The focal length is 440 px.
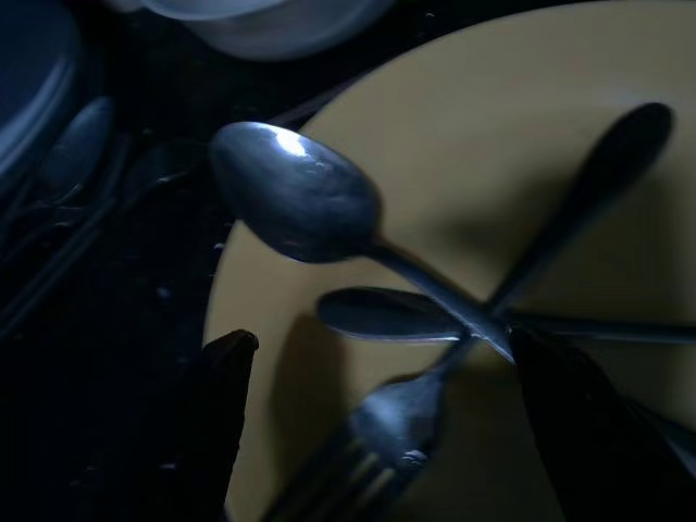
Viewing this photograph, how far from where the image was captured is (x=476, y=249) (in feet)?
0.423

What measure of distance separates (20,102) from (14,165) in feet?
0.113

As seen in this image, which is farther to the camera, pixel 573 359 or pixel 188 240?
pixel 188 240

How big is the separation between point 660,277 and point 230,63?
208mm

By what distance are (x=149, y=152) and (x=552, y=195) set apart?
0.586 ft

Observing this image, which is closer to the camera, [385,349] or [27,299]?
[385,349]

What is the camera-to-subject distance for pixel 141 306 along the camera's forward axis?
0.574 ft

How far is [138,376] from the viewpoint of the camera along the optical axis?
0.533ft

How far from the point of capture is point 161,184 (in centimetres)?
19.8

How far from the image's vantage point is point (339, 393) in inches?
4.78

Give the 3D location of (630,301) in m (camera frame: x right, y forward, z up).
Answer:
(0.071, 0.111, -0.010)

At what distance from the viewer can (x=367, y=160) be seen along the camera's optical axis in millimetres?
141

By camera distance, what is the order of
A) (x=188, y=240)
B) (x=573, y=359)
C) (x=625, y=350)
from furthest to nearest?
1. (x=188, y=240)
2. (x=625, y=350)
3. (x=573, y=359)

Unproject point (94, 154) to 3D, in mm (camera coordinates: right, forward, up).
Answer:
(-130, 218, 54)

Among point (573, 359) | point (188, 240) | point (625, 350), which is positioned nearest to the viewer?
point (573, 359)

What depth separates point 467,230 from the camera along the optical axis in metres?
0.132

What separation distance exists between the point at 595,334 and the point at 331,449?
0.073 metres

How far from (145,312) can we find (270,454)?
0.088 metres

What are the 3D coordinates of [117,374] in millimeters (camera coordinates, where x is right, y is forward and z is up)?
(-90, 167, -43)

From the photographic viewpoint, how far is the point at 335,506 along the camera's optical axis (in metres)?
0.106

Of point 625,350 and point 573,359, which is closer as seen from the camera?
point 573,359

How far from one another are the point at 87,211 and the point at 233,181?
106mm

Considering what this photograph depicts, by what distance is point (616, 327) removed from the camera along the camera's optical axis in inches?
4.30
